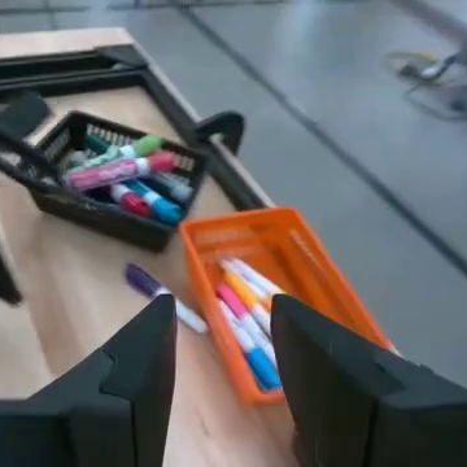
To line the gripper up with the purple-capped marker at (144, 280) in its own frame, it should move 44 mm left and 107 mm down.
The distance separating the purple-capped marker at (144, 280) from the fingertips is 256 mm.
